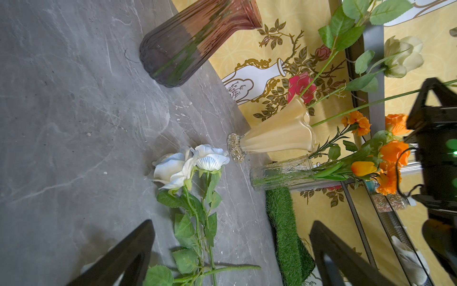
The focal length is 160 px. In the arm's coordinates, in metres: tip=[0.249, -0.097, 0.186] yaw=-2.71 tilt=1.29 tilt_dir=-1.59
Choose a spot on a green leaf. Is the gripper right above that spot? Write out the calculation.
Green leaf: at (186, 257)
Where the gripper would land: (97, 238)
Offset right in the picture ≈ 0.124 m
Offset up in the picture ≈ -0.021 m
Picture right, in the arm's axes = (cos(yaw), sin(yaw)) = (cos(-2.71), sin(-2.71)) = (-0.908, -0.418)
Picture up, in the arm's axes = (-sin(yaw), cos(yaw)) = (0.418, -0.908)
Move = offset right × picture right + offset up × picture up = 0.124 × (-0.908, -0.418) + (-0.021) × (0.418, -0.908) = (-0.121, -0.033) m
Goal = tip + move = (0.249, -0.097) + (-0.121, -0.033) = (0.128, -0.130) m
Length of the move = √((-0.121)² + (-0.033)²) = 0.125 m
Lined up (within 0.02 m)? 0.125 ≥ 0.02, so no
